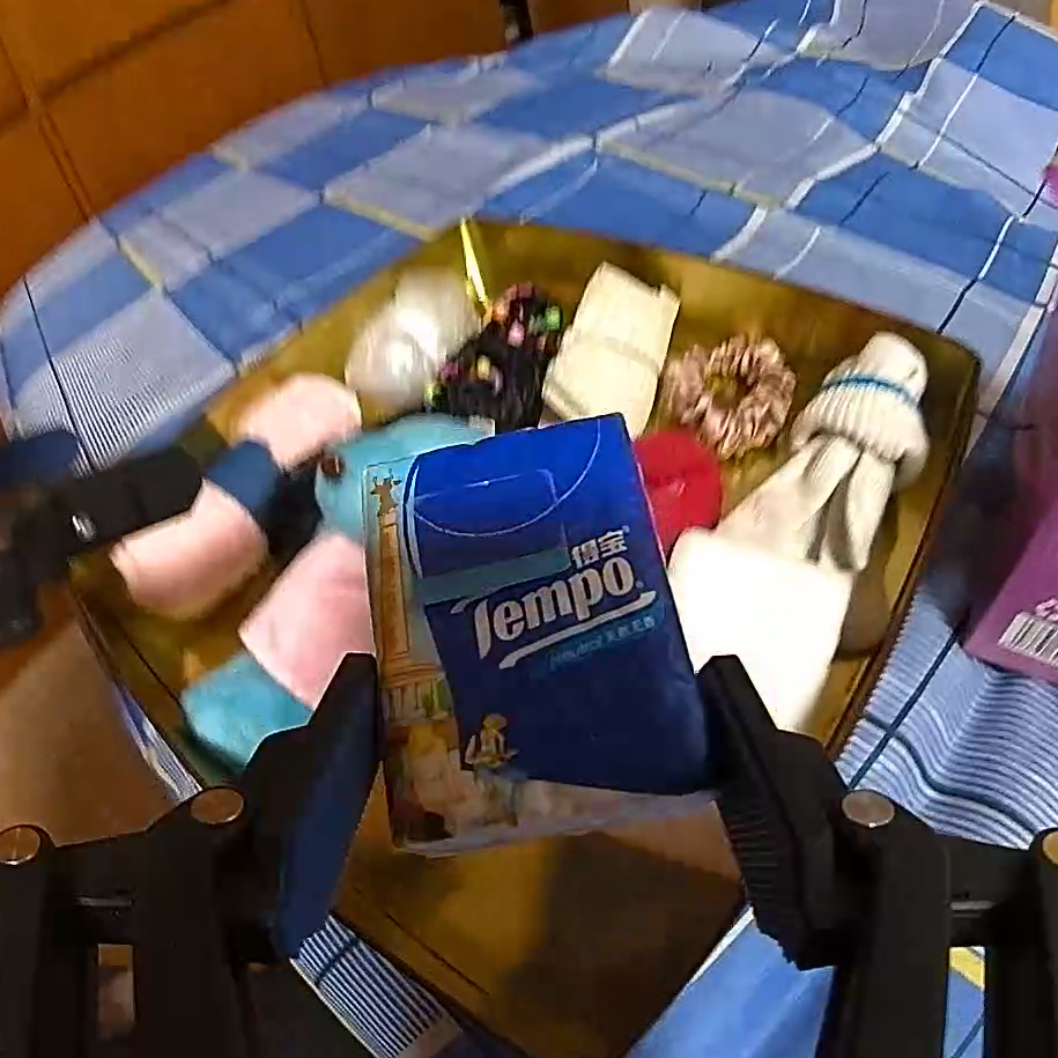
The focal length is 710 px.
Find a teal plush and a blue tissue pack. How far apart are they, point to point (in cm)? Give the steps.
Teal plush: pixel (397, 429), depth ~ 23.8 cm
Blue tissue pack: pixel (539, 680), depth ~ 10.5 cm
Difference in the image plane ~ 6.7 cm
Depth difference = 23.8 - 10.5 = 13.3 cm
Straight-line distance = sqrt(difference in the image plane**2 + depth difference**2) = sqrt(6.7**2 + 13.3**2) = 14.9 cm
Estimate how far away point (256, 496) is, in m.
0.28
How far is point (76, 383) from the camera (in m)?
0.43
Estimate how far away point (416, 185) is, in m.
0.52
